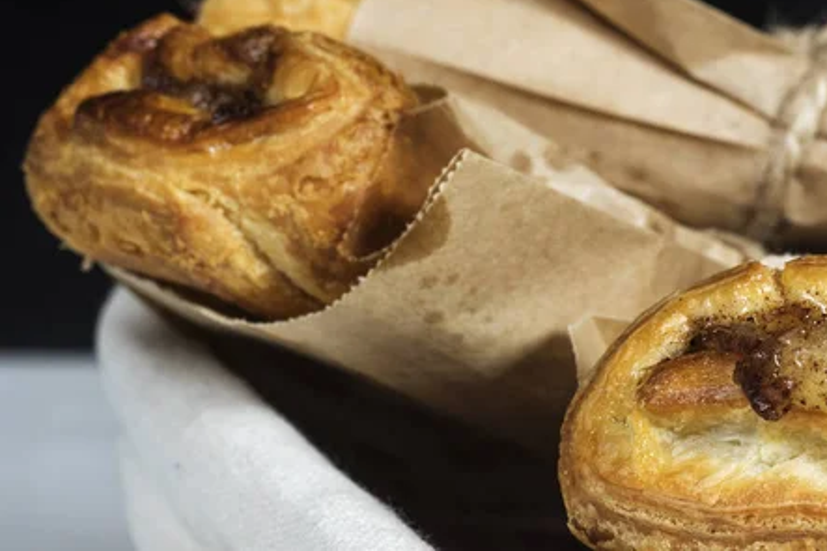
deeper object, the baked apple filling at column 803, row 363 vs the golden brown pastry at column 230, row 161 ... The golden brown pastry.
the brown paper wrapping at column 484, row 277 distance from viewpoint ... 503 mm.
